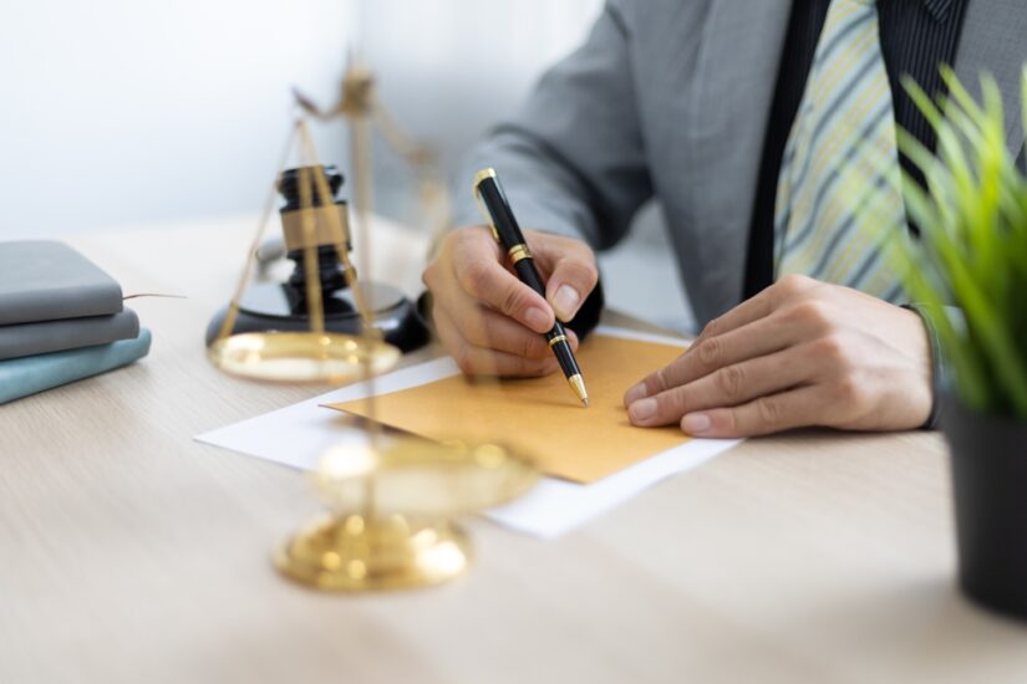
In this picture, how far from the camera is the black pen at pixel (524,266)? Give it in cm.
around 90.4 cm

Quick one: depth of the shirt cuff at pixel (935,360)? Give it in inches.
around 31.5 in

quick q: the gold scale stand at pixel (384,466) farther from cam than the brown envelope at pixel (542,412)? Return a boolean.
false

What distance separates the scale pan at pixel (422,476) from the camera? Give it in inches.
around 25.3 in

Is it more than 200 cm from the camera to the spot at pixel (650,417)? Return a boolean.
false

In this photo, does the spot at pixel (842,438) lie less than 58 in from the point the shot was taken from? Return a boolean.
true

